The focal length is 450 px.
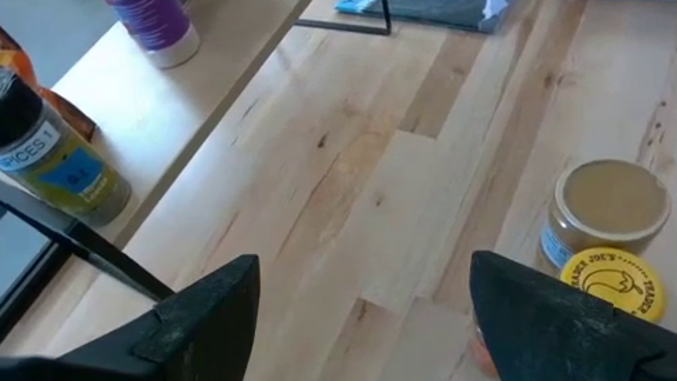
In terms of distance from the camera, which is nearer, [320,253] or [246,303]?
[246,303]

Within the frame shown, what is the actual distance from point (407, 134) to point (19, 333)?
0.45 meters

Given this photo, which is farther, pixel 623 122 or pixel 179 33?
pixel 623 122

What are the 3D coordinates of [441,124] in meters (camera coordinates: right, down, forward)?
(0.106, -0.067, 0.466)

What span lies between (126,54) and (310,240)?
9.63 inches

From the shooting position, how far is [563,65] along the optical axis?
0.47 m

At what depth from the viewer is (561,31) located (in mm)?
500

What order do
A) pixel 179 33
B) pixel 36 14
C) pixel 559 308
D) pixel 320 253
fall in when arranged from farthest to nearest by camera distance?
pixel 36 14, pixel 320 253, pixel 179 33, pixel 559 308

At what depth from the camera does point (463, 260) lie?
0.38 metres

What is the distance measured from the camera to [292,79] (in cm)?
55.9

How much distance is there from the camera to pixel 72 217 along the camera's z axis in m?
0.26

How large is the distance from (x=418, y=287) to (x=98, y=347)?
1.095ft

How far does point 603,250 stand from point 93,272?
46.0 cm

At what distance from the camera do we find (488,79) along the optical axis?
0.48 metres

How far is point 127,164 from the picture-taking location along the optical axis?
0.32m

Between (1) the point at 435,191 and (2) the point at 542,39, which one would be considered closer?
(1) the point at 435,191

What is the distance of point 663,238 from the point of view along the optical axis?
1.164 feet

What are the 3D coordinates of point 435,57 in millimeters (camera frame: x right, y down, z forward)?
(111, -154, 523)

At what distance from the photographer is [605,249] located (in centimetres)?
25.2

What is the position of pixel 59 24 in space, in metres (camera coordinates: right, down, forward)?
(-1.658, -0.989, 2.573)

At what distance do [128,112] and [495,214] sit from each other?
322 millimetres

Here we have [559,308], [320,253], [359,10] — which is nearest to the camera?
[559,308]

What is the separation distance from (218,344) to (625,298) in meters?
0.23
